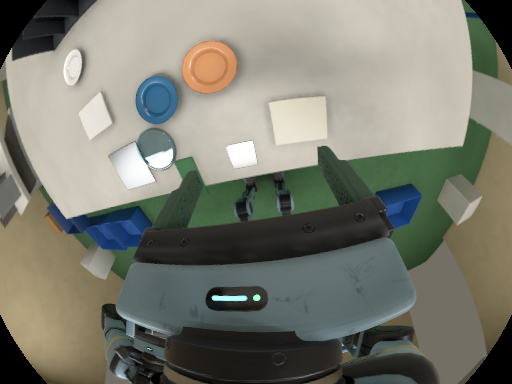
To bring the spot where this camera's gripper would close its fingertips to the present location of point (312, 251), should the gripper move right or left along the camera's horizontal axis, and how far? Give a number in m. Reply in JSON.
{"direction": "right", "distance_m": 0.018}

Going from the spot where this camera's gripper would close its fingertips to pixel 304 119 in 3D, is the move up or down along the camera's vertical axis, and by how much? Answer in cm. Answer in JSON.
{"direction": "up", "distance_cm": 11.3}

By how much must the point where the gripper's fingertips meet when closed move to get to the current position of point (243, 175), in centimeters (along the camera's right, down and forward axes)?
(-2.8, -1.4, 22.9)

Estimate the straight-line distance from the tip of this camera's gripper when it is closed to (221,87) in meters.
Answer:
0.20

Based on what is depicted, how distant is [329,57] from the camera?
0.22m

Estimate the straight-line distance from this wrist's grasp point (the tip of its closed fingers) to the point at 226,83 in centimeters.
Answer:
19.7

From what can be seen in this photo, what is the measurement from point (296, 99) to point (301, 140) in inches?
3.24

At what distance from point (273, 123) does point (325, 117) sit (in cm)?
10.2

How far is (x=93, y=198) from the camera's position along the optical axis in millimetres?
426

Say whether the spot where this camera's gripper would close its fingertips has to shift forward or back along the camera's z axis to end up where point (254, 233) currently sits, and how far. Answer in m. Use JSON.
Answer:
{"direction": "back", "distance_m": 0.088}

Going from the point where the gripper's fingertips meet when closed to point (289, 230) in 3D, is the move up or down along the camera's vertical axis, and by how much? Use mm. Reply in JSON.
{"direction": "down", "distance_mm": 36}

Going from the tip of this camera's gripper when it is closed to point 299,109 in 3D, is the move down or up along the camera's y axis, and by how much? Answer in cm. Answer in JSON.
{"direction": "up", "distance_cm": 12.8}

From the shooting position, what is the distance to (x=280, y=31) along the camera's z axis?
0.650ft

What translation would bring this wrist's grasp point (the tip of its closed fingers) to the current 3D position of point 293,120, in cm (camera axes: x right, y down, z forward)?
(6.9, -11.0, 14.3)

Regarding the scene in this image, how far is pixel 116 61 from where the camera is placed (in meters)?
0.20

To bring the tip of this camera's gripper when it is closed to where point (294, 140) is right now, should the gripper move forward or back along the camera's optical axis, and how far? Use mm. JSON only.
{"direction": "forward", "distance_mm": 168}

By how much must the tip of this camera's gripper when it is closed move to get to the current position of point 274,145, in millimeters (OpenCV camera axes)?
(37, -72, 185)

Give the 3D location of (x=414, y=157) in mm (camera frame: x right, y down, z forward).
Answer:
(1577, -343, 1158)

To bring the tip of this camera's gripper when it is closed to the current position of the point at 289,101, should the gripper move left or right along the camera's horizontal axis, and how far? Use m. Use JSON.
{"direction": "right", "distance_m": 0.059}

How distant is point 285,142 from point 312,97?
0.339 feet
